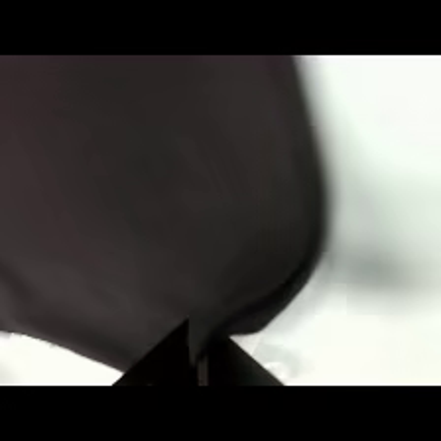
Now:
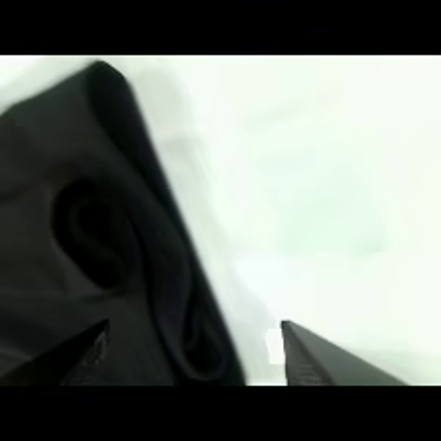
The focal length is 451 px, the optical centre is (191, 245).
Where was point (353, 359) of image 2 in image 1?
on the gripper
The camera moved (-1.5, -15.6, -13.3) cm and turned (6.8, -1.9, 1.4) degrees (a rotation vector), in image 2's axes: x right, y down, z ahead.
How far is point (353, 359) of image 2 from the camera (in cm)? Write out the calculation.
In image 1: it moves with the camera, so can't triangulate
Depth by eye ≈ 15.0 cm
